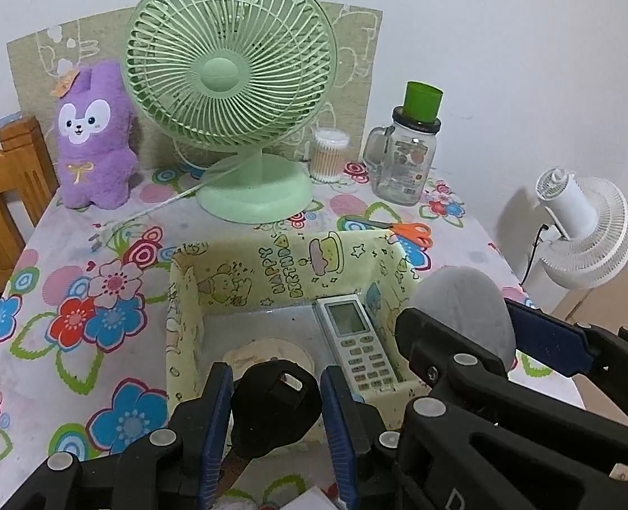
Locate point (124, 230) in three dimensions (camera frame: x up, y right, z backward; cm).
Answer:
(3.7, -25.5, -41.6)

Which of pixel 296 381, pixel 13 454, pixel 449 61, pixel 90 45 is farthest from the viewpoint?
pixel 449 61

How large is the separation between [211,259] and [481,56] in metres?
0.60

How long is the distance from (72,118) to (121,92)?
3.13 inches

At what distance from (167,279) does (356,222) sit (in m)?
0.26

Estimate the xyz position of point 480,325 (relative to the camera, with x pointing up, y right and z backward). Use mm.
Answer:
(-26, 65, -120)

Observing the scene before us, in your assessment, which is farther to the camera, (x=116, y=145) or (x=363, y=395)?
(x=116, y=145)

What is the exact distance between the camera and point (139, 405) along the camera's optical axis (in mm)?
254

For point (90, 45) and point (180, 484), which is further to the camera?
point (90, 45)

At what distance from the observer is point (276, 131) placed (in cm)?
35.5

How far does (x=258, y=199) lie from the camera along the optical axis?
1.508 feet

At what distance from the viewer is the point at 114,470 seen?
58 mm

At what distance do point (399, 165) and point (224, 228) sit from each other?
264 mm

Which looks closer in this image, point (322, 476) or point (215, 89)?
point (322, 476)

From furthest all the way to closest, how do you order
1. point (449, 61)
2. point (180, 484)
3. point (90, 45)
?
point (449, 61) → point (90, 45) → point (180, 484)

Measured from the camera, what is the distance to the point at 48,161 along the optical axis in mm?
450

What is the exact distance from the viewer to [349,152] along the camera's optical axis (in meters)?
0.60

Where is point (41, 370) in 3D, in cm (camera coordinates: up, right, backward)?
(-11.3, -27.2, -25.2)

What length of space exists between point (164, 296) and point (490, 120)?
0.68m

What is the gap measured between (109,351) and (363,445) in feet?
1.01

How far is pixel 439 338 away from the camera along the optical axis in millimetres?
105

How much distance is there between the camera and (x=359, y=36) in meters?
0.47

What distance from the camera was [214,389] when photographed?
3.64 inches
